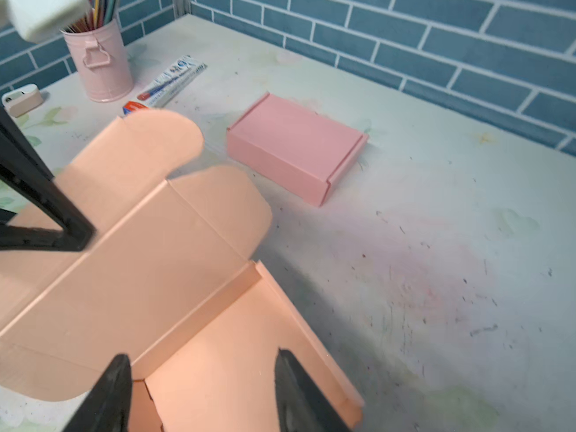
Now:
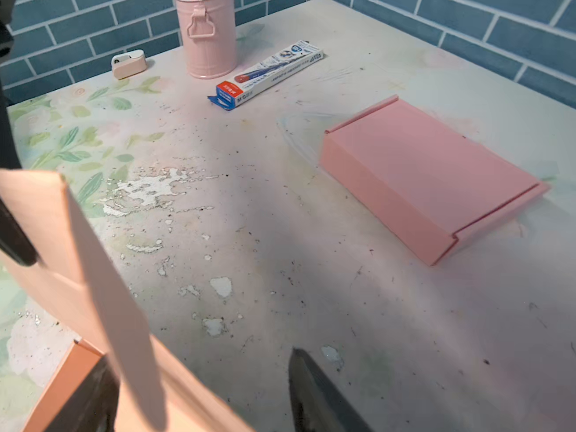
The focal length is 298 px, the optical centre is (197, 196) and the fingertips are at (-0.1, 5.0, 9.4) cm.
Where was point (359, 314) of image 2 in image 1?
[286, 255]
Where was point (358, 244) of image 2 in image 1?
[271, 207]
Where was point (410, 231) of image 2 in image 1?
[301, 187]
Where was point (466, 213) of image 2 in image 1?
[330, 165]
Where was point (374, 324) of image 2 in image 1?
[296, 258]
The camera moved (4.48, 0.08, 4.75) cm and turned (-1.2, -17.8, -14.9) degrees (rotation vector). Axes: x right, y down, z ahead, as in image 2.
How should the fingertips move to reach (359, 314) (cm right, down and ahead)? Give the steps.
Match in image 1: (286, 255)
Lens distortion: small, but non-square pixels can throw off triangulation
Depth ≈ 24.8 cm
Right of the camera ≈ 13.4 cm
Down from the camera ≈ 9.1 cm
From the fingertips = (right, down, depth) - fingertips = (13.4, 9.1, 24.8) - (-0.1, 5.0, 9.4) = (13.5, 4.1, 15.4) cm
Between the fingers? no
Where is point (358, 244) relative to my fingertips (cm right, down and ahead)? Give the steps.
Match in image 1: (271, 207)
Lens distortion: small, but non-square pixels can throw off triangulation
Depth ≈ 28.7 cm
Right of the camera ≈ 15.4 cm
Down from the camera ≈ 4.2 cm
From the fingertips = (right, down, depth) - fingertips = (15.4, 4.2, 28.7) - (-0.1, 5.0, 9.4) = (15.5, -0.8, 19.3) cm
Between the fingers? no
